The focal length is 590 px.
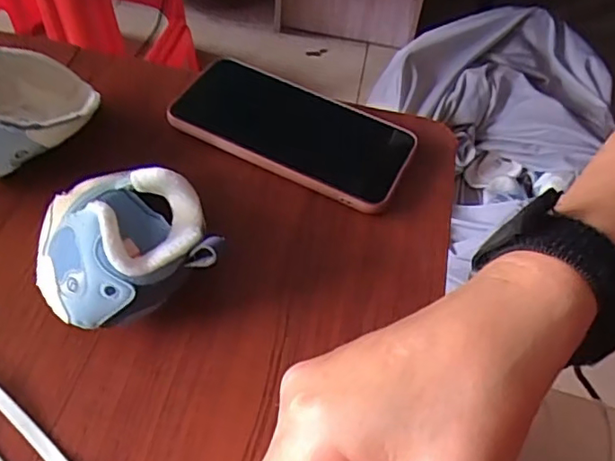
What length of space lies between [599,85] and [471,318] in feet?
3.35

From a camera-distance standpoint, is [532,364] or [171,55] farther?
[171,55]

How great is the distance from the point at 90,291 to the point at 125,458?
8.1 centimetres

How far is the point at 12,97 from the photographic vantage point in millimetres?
390

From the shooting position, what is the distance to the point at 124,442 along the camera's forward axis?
28.0 cm

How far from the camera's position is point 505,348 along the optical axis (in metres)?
0.18

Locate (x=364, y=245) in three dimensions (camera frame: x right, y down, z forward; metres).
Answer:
(0.035, 0.009, 0.362)

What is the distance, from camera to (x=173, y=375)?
0.988ft

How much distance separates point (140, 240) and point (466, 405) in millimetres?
213

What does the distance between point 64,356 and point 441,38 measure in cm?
91.9

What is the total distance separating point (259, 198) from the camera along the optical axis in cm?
38.0

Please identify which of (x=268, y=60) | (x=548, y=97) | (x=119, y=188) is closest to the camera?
(x=119, y=188)

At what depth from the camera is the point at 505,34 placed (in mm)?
1092

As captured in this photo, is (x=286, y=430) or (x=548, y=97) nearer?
(x=286, y=430)

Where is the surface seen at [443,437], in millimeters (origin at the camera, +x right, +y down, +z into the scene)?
(40, 61, 172)

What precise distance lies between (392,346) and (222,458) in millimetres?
133

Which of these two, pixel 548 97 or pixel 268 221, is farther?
pixel 548 97

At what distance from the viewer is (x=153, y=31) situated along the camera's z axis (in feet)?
4.30

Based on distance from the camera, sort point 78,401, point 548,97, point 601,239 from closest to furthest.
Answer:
1. point 601,239
2. point 78,401
3. point 548,97

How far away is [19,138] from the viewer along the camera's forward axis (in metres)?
0.33

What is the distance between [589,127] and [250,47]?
74.4cm

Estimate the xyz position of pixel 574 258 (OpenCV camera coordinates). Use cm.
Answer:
(9.1, 1.0, 20.1)

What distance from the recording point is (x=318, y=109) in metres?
0.43
